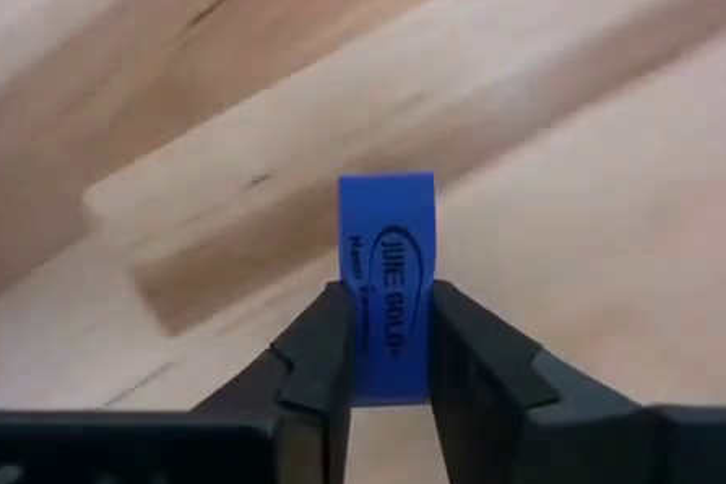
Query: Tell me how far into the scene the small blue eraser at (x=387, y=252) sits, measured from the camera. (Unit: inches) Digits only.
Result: 3.8
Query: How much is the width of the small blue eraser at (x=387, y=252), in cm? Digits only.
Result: 1.5
